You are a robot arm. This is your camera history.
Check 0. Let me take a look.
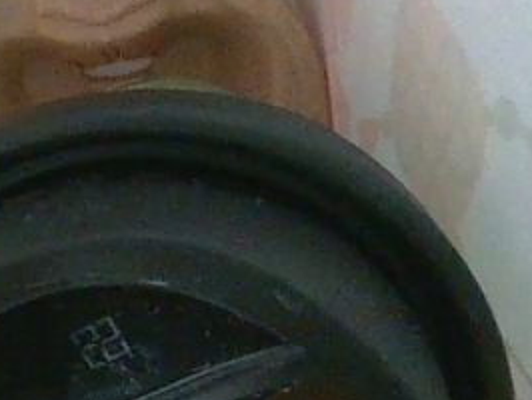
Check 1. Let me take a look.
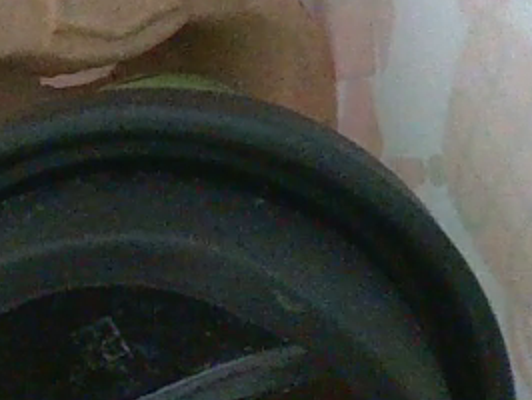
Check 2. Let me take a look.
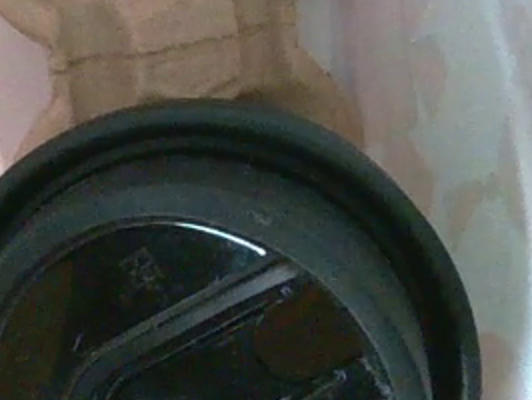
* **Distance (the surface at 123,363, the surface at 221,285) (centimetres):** 2
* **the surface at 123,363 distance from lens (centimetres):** 11
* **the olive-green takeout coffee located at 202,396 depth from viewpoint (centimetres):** 11
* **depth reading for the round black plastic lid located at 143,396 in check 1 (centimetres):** 8
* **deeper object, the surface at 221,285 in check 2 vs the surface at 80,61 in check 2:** surface at 80,61 in check 2
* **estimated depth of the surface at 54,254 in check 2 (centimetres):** 10
